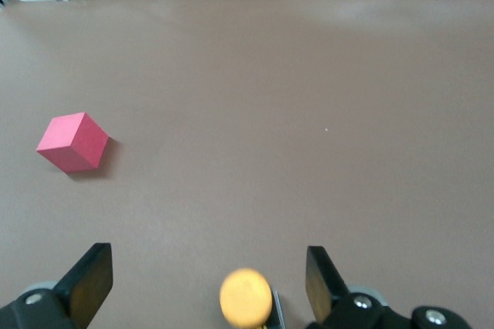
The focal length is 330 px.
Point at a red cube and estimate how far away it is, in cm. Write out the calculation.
Position in the image: (72, 141)
Opposite edges: (47, 127), (102, 156)
Span in the image = sqrt((102 - 47)^2 + (156 - 127)^2) = 62 px
True span ≈ 8.5 cm
Depth = focal length * true span / span in the image = 330 * 8.5 / 62 = 45.2 cm
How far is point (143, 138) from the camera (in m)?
0.48
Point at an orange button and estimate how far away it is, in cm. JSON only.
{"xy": [245, 298], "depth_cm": 23.4}
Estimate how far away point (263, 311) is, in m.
0.23
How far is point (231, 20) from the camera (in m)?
0.59
